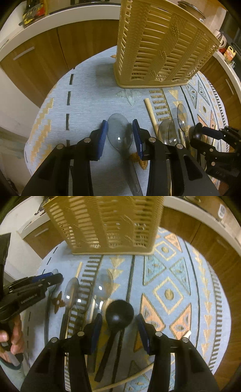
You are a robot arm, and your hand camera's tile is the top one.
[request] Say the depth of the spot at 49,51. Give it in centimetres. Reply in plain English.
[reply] From the viewpoint of this photo, the spot at 49,51 is 23.0 cm away.
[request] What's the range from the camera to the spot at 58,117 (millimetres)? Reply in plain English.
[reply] The camera is separated from the spot at 58,117 by 123 mm.
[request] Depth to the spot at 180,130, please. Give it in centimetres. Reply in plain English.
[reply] The camera is separated from the spot at 180,130 by 13.5 cm.
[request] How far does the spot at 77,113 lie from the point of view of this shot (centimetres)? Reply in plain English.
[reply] The spot at 77,113 is at a depth of 13.1 cm.
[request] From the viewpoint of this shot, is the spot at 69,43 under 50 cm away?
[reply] Yes
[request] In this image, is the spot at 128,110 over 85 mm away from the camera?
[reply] Yes
